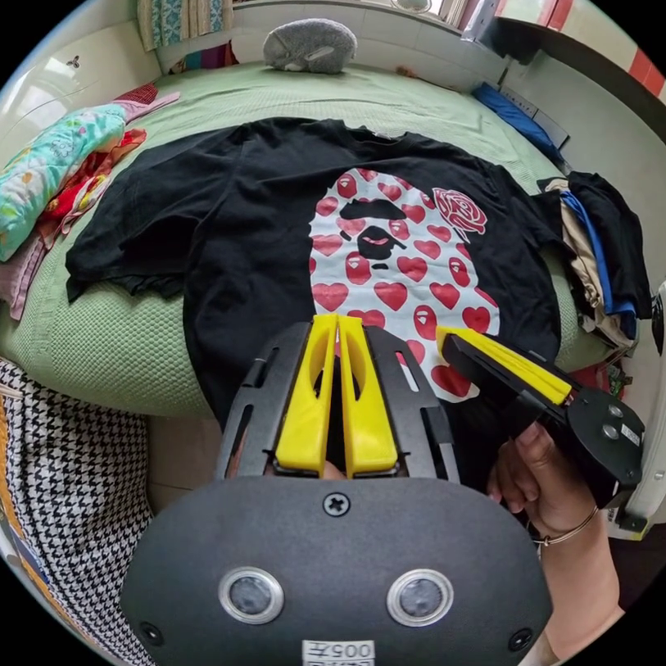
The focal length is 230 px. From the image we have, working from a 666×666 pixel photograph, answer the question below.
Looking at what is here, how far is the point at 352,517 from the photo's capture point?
0.046m

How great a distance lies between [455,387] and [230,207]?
40.6 centimetres

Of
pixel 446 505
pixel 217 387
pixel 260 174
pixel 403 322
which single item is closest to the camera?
pixel 446 505

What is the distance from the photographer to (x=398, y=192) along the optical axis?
36.7 cm

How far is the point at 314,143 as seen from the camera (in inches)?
15.33

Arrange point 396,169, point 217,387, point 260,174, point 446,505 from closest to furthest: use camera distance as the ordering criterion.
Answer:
point 446,505
point 217,387
point 260,174
point 396,169

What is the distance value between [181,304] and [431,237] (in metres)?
0.400

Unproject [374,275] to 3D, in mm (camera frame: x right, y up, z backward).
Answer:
(57, 79, -308)

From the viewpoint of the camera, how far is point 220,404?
24.9 centimetres

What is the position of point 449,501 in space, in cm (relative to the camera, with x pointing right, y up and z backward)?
(3.1, -4.5, -4.7)

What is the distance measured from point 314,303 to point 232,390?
0.146 meters

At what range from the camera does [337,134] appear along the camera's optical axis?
15.41 inches

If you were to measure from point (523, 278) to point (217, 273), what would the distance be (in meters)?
0.506

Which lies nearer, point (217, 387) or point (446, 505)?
point (446, 505)

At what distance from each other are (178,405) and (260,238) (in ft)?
0.897

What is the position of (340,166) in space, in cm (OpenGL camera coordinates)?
(1.1, 30.0, -35.3)

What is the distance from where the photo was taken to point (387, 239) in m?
0.332

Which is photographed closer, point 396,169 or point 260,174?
point 260,174

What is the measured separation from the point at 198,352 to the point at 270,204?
0.822 feet

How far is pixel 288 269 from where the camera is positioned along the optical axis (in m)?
0.304

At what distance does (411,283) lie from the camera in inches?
12.10

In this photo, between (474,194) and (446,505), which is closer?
(446,505)

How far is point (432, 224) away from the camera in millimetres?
359
